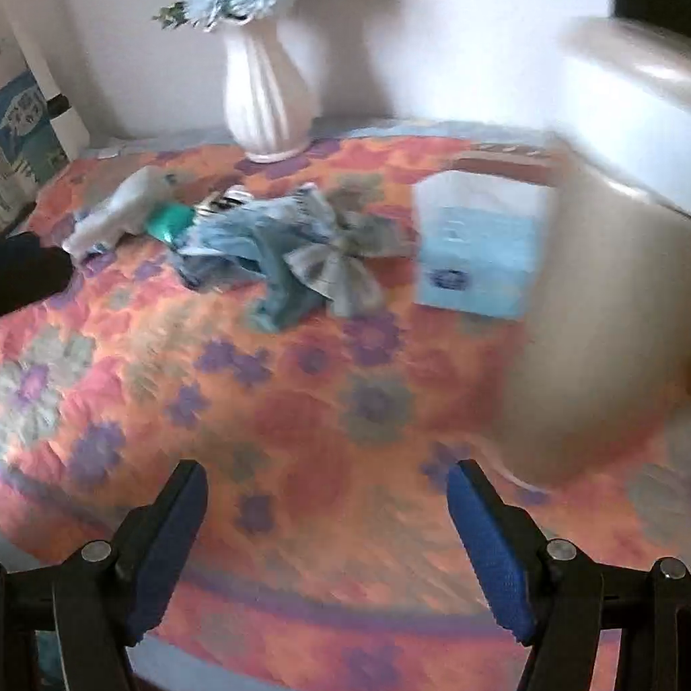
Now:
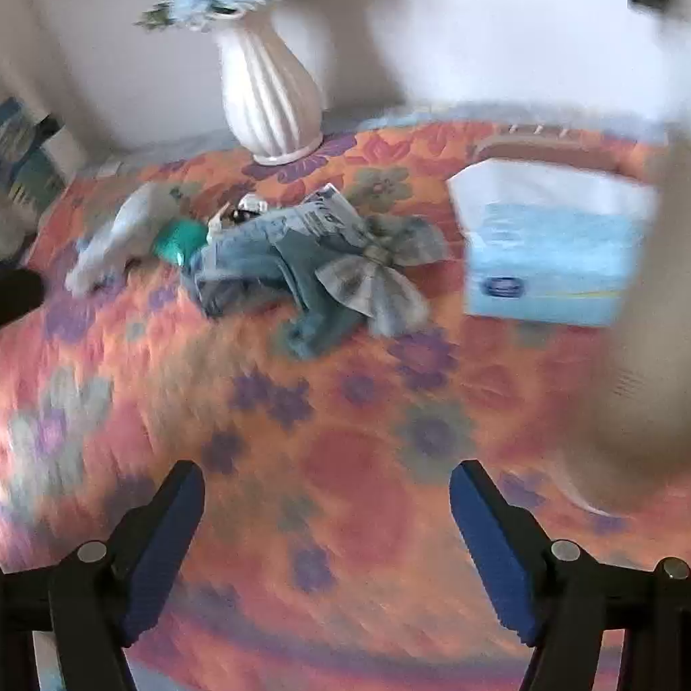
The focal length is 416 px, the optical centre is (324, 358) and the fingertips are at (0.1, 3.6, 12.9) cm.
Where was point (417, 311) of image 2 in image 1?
[373, 298]
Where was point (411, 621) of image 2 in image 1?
[342, 570]
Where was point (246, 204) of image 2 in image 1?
[233, 194]
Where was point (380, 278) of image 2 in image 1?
[343, 266]
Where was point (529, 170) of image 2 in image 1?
[489, 181]
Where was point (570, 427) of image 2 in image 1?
[500, 406]
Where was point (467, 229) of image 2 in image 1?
[423, 228]
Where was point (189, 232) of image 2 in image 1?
[179, 214]
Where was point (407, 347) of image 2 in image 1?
[360, 328]
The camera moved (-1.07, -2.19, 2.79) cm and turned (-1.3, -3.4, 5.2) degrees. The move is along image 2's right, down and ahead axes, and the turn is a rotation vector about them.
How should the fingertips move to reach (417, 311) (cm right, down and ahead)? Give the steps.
Match in image 1: (373, 298)
Lens distortion: small
Without the rotation = (373, 298) rotated by (1.3, 3.4, -5.2) degrees = (392, 282)
Parallax in y = 282 - 311 = -29 px
Pixels from centre = 282 - 358 = -76 px
Depth = (focal length * move down - pixels from centre * move ahead) / parallax = (416 * (-2.19) - (-76) * 2.79) / (-29) = (-911.04 - (-212.04)) / (-29) = -699 / (-29) = 24.1 cm
Right of the camera = (x - centre x) * depth / focal length = (417 - 324) * 24.1 / 416 = 5.4 cm
Down from the camera = (y - centre y) * depth / focal length = (311 - 358) * 24.1 / 416 = -2.7 cm
From the fingertips = (right, down, depth) - fingertips = (5.4, -2.7, 24.1) - (0.1, 3.6, 12.9) = (5.3, -6.3, 11.2) cm
Between the fingers? no
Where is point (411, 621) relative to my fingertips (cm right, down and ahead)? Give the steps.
Match in image 1: (342, 570)
Lens distortion: too large to triangulate
Estimated depth: about 15.7 cm
Right of the camera: about 3.9 cm
Down from the camera: about 11.8 cm
From the fingertips = (right, down, depth) - fingertips = (3.9, 11.8, 15.7) - (0.1, 3.6, 12.9) = (3.8, 8.2, 2.8) cm
Between the fingers? no
